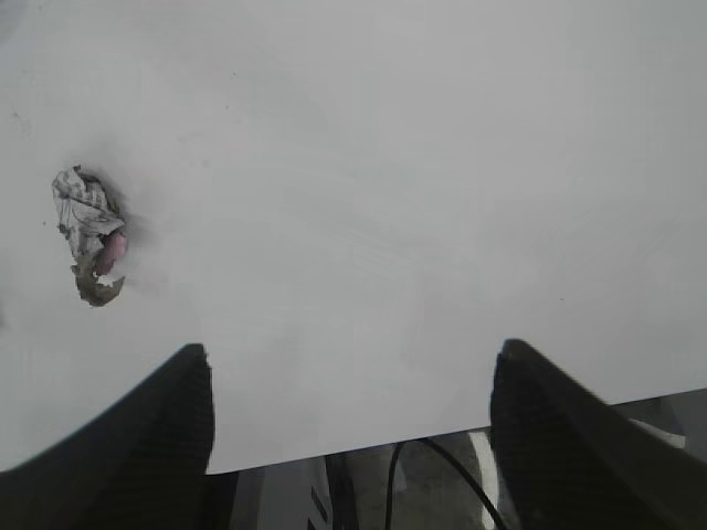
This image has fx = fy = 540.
How far to the side of the end effector does the paper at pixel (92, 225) lie?
Options: right by 12.6cm | left by 12.6cm
left by 12.6cm
What's the approach distance from the fingertips to the paper?
Options: 22.0cm | 15.6cm
15.6cm
